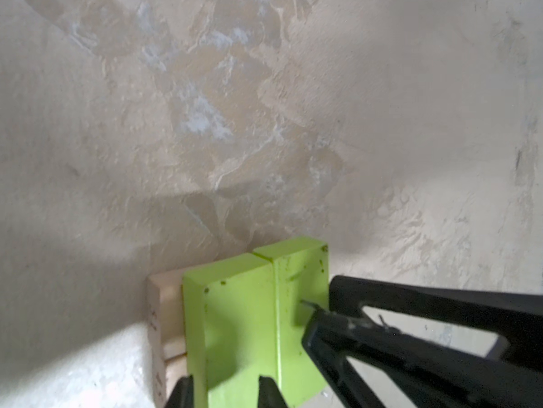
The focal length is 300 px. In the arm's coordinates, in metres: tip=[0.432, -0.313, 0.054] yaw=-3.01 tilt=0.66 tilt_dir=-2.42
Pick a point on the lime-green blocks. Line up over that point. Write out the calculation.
Lime-green blocks: at (233, 330)
Spot straight below the gripper: (213, 357)
Gap right in the image ≈ 0.008 m
Gap up in the image ≈ 0.007 m
Image right, in the arm's axes = (cos(yaw), sin(yaw)) = (cos(-3.01), sin(-3.01)) = (-0.991, -0.131)
Image up, in the arm's axes = (-sin(yaw), cos(yaw)) = (0.131, -0.991)
Move = gap right * image right + gap up * image up = 0.008 * (-0.991, -0.131) + 0.007 * (0.131, -0.991) = (-0.007, -0.008) m
Goal = tip + move = (0.432, -0.313) + (-0.007, -0.008) = (0.425, -0.321) m
Distance to move = sqrt((-0.007)^2 + (-0.008)^2) = 0.011 m
Lined up already (within 0.02 m)? 0.011 < 0.02, so yes
